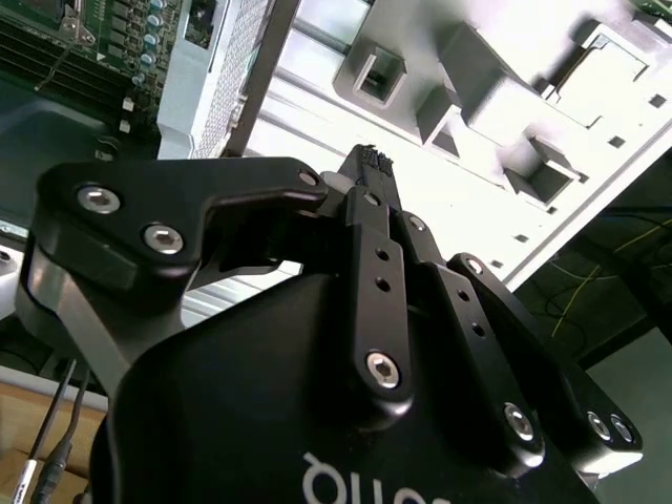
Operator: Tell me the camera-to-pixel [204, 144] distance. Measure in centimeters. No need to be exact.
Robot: 24 cm
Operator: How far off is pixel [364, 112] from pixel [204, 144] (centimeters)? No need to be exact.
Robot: 16 cm
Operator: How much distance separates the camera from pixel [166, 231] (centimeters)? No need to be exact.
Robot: 8 cm
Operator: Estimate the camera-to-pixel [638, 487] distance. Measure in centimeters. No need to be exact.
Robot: 149 cm
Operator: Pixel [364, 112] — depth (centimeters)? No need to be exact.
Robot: 35 cm
